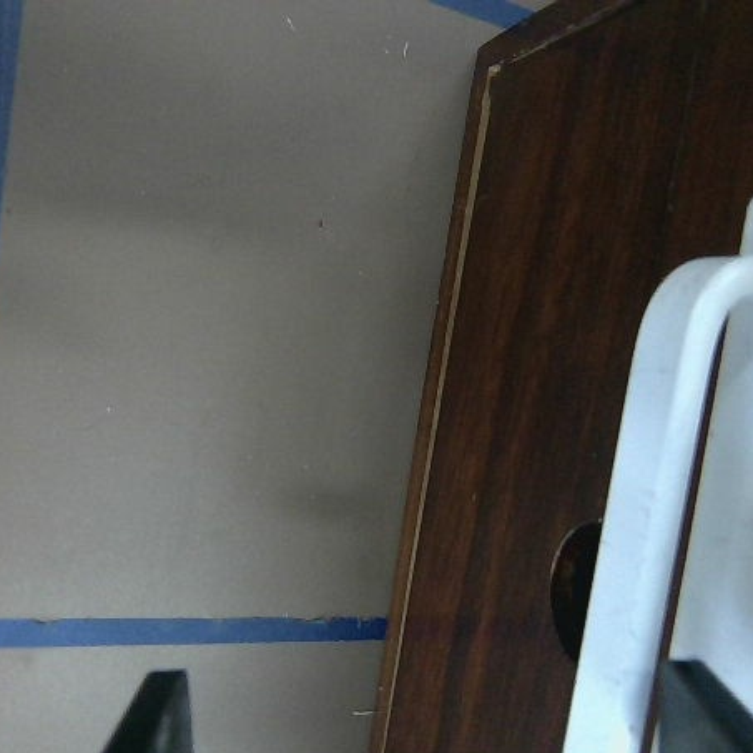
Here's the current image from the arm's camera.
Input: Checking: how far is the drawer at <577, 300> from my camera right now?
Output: About 22.2 centimetres
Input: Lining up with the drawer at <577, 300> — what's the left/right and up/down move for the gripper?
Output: Right: 5.0 centimetres and up: 8.1 centimetres
